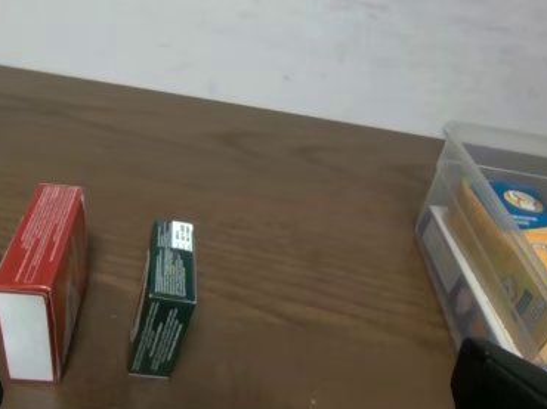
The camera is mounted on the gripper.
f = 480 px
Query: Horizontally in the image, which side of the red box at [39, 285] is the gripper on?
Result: Right
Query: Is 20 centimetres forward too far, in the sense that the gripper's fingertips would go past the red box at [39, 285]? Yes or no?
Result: Yes
